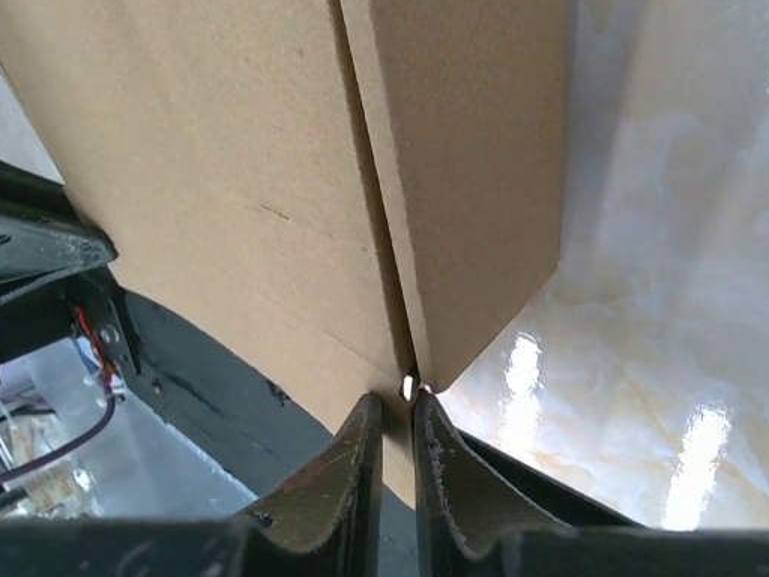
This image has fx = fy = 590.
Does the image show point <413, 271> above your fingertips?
Yes.
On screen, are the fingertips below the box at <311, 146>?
Yes.
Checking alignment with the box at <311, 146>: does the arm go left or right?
Left.
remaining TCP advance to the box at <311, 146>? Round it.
Approx. 1cm.
